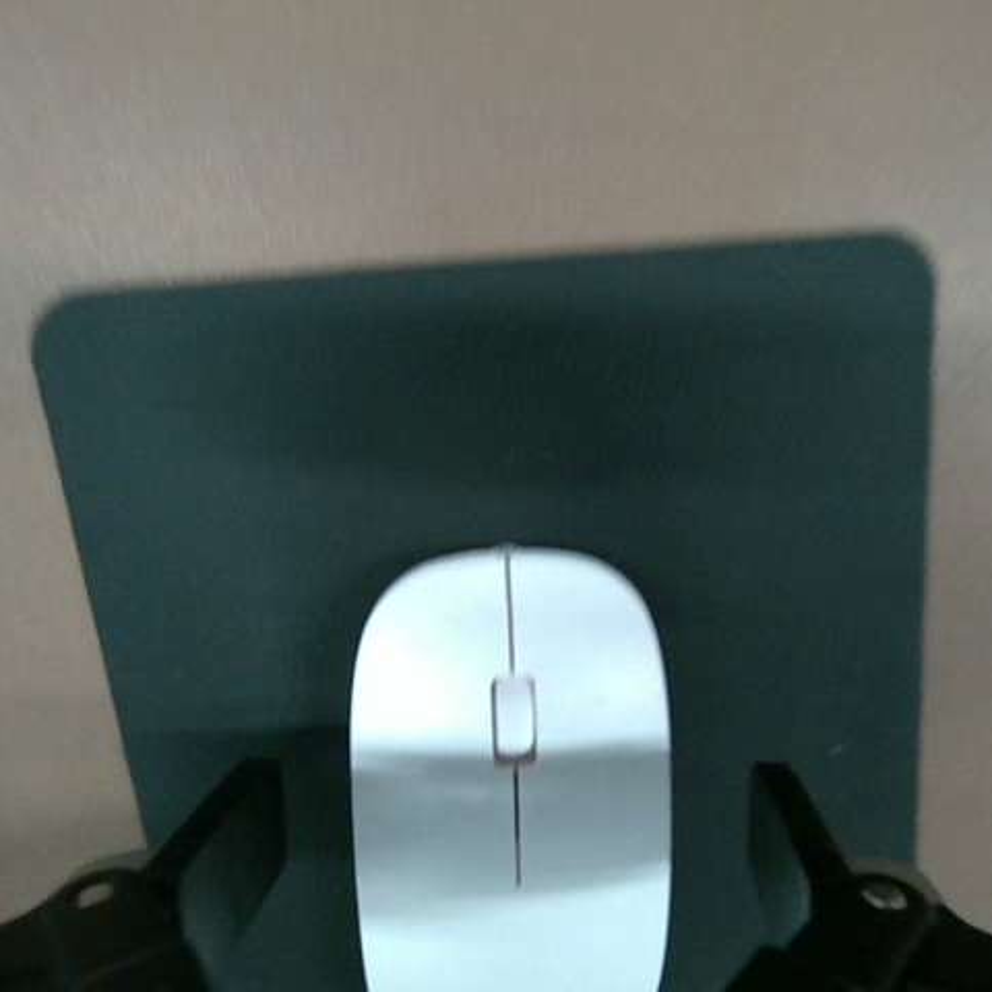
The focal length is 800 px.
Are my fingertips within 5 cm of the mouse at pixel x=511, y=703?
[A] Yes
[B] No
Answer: [A] Yes
